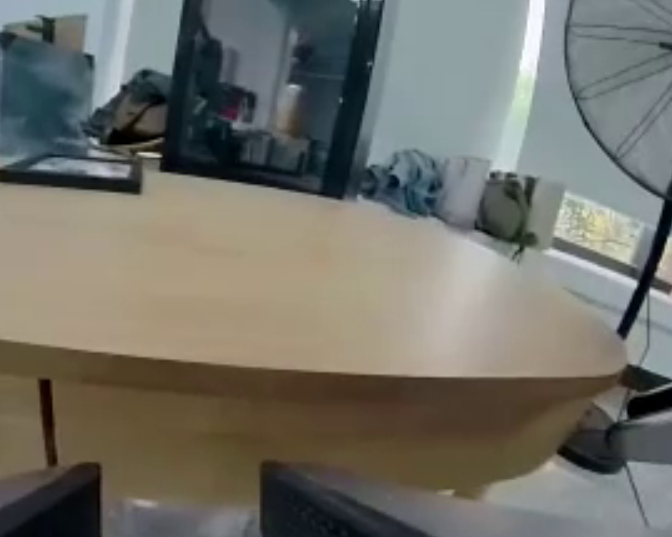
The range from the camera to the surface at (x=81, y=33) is 1256 mm.
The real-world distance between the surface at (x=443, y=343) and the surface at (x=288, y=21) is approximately 649 mm.
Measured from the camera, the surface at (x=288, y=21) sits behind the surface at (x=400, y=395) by 459 mm.
